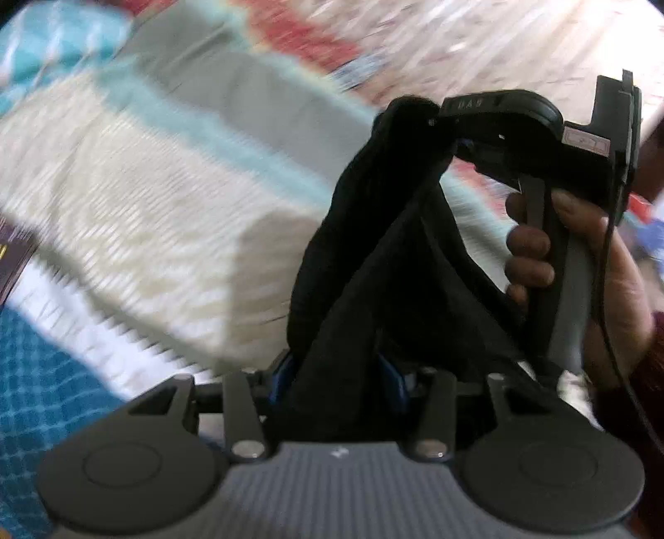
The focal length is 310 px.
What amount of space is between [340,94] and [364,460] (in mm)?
699

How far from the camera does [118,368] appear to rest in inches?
5.71

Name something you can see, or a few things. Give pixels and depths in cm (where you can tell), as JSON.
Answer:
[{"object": "striped quilt", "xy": [166, 187], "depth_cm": 27.4}, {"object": "black pants", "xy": [374, 249]}]

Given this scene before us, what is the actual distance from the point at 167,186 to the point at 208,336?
178 millimetres

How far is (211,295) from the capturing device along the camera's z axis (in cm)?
22.4

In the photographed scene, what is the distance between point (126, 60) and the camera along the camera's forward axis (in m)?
0.333

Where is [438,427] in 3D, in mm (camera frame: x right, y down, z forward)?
(24, 34, 66)

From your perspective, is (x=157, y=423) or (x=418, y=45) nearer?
(x=157, y=423)

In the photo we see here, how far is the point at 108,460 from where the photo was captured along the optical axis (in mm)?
44

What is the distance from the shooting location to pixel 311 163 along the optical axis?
496mm

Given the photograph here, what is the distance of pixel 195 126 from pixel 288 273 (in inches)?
11.65

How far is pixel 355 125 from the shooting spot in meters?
0.569

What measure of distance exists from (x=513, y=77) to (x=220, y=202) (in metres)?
1.366

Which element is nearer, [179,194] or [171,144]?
[179,194]

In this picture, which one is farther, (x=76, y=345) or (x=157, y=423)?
(x=76, y=345)

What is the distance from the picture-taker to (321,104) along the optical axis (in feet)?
1.800

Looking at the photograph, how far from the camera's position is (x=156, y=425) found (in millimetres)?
60

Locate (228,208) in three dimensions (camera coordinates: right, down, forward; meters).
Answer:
(-0.116, -0.080, 0.305)
